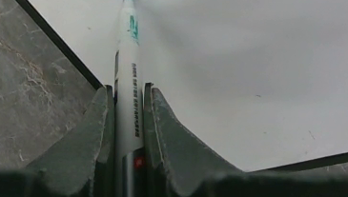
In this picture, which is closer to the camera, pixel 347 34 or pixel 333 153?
pixel 347 34

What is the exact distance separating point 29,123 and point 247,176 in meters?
0.227

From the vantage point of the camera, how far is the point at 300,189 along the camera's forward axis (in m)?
0.036

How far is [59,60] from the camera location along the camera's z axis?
23.7 centimetres

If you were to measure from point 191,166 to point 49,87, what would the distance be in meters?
0.177

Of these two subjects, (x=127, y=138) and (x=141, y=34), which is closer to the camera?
(x=127, y=138)

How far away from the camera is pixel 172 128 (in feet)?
0.343

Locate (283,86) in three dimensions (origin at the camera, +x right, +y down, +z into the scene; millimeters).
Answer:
(50, -6, 195)

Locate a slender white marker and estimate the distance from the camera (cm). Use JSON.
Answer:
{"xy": [127, 68], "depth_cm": 14.6}

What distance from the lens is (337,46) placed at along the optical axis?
0.174 meters

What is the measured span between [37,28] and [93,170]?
6.63 inches

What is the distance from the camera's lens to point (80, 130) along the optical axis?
0.102 m

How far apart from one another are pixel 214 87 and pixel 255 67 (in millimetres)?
24

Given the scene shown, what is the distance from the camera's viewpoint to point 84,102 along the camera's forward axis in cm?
25.2

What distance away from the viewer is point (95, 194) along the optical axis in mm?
77

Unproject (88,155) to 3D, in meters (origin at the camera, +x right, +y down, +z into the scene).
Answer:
(-0.018, 0.012, 0.087)

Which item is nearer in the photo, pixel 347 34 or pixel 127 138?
pixel 127 138

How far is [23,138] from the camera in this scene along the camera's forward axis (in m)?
0.245
